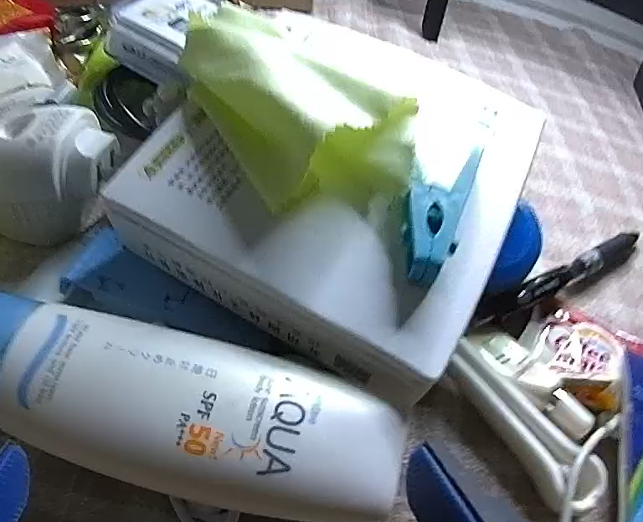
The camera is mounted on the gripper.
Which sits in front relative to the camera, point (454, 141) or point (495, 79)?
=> Point (454, 141) is nearer the lens.
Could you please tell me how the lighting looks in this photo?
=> The lighting is uneven, with a bright, washed-out area on top of the box and darker shadows around it.
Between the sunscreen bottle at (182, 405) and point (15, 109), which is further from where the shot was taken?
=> My answer is point (15, 109).
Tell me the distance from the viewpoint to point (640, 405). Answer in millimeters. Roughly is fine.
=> 176 mm, roughly.
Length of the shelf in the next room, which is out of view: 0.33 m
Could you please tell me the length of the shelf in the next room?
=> The shelf in the next room is 0.33 m long.
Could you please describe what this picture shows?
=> The picture shows a cluttered surface with a white box topped by a yellow-green cloth and a blue clothespin, a large white sunscreen bottle in front, and various other items such as a black pen and a white bottle around them.
